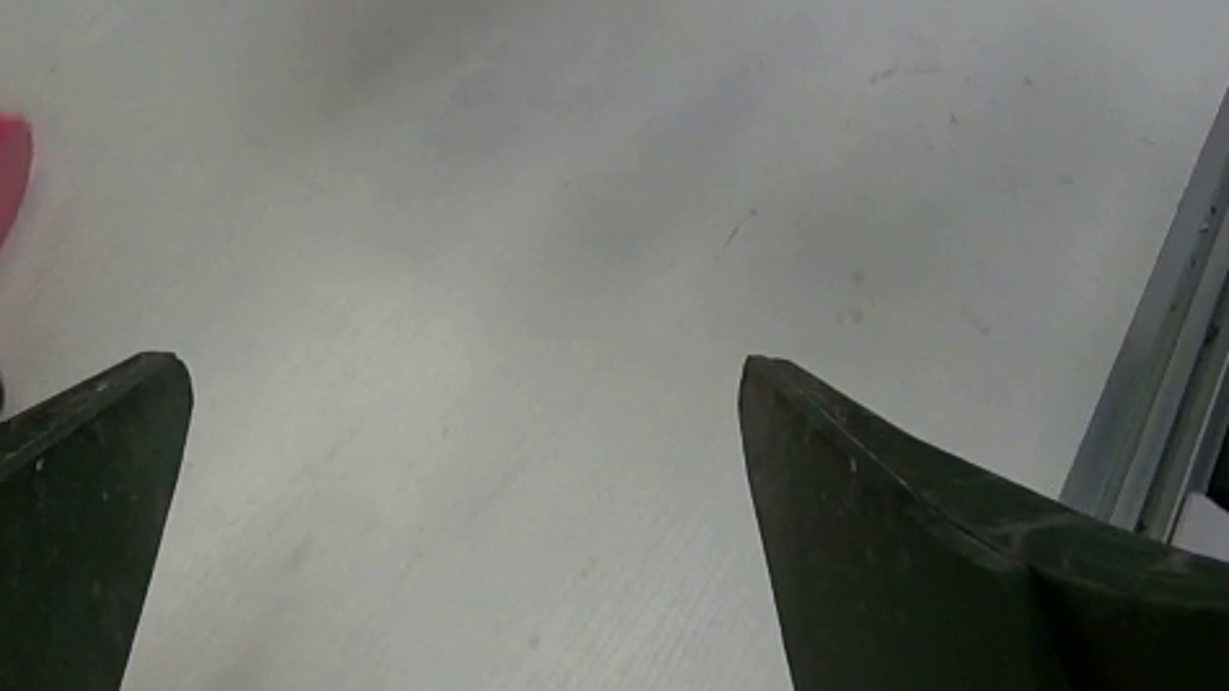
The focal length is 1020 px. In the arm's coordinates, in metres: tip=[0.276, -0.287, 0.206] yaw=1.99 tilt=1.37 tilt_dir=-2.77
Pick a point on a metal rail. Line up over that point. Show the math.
Metal rail: pixel (1201, 285)
Spot straight below the gripper: (351, 596)
Error right in the picture ≈ 0.354 m
Error up in the picture ≈ 0.141 m
Picture right, in the arm's axes = (cos(yaw), sin(yaw)) = (cos(1.99), sin(1.99)) = (-0.407, 0.913)
Picture up, in the arm's axes = (-sin(yaw), cos(yaw)) = (-0.913, -0.407)
Move = error right · picture right + error up · picture up = 0.354 · (-0.407, 0.913) + 0.141 · (-0.913, -0.407) = (-0.273, 0.266) m
New position = tip + move = (0.276, -0.287) + (-0.273, 0.266) = (0.003, -0.021) m
Length of the move = √((-0.273)² + 0.266²) = 0.381 m
Lined up already (within 0.02 m)? 0.381 ≥ 0.02, so no
